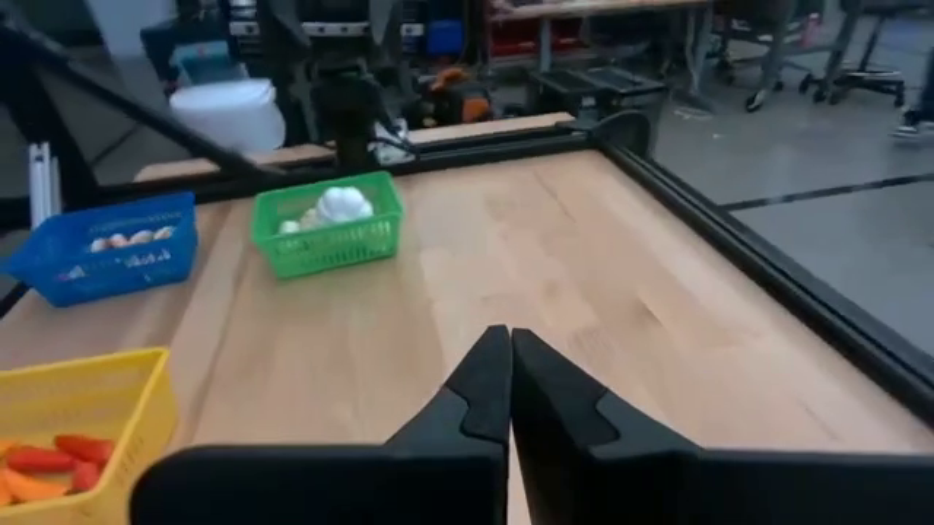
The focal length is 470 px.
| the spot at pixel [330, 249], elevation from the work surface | 2.7 cm |
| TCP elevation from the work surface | 20.4 cm |
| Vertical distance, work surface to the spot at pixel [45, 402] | 3.2 cm |
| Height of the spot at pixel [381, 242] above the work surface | 2.3 cm |
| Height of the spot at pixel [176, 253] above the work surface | 3.5 cm |
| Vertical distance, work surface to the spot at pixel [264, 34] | 22.7 cm |
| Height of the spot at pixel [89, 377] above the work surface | 4.7 cm |
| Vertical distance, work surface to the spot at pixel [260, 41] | 22.1 cm |
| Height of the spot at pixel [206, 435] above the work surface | 0.0 cm |
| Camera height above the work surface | 28.2 cm |
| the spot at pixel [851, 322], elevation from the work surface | 1.7 cm |
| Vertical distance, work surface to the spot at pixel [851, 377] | 0.0 cm |
